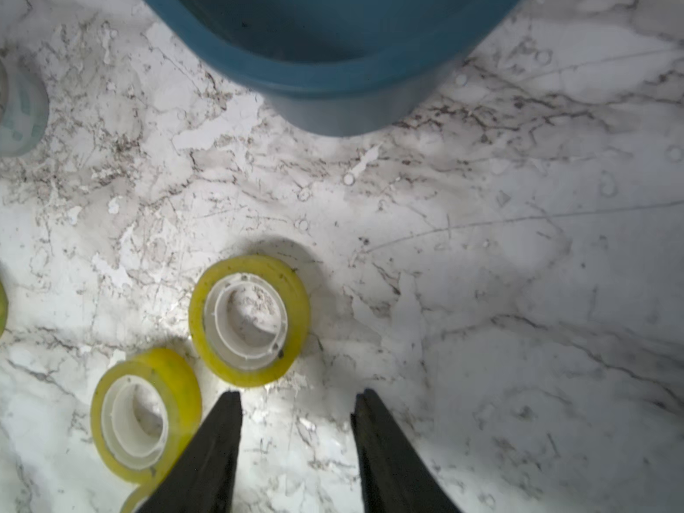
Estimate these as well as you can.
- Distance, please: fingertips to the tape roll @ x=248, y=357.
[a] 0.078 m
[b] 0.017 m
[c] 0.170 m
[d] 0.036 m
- d
